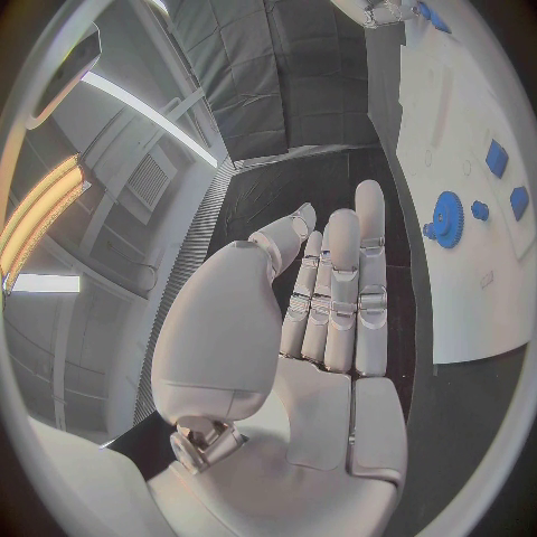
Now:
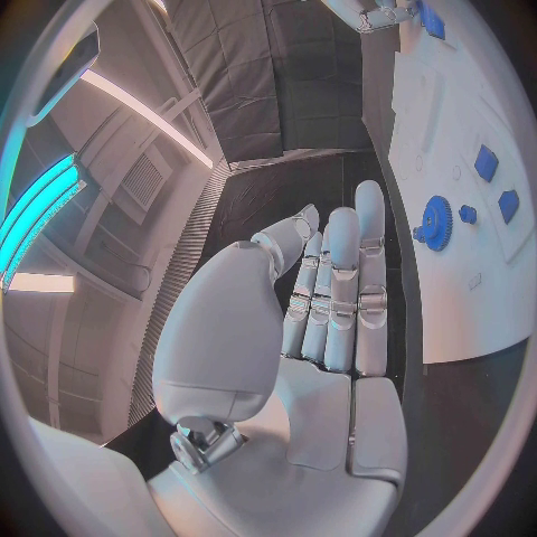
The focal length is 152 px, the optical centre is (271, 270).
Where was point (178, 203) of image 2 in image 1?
[183, 202]
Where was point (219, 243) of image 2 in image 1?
[224, 242]
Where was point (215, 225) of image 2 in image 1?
[220, 224]
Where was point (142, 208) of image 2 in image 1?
[148, 208]
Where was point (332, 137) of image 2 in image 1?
[338, 133]
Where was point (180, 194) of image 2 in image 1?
[185, 193]
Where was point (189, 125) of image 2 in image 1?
[193, 125]
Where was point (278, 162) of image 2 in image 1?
[282, 160]
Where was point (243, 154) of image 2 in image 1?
[247, 153]
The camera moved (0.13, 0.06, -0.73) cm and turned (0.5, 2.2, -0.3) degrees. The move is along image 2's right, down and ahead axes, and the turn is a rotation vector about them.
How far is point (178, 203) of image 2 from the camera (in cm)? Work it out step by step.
Same point in image 1: (183, 202)
Lens distortion: too large to triangulate
Depth by eye ≈ 151.6 cm
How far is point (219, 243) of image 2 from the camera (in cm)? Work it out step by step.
Same point in image 1: (224, 242)
Lens distortion: too large to triangulate
Depth by eye ≈ 110.2 cm
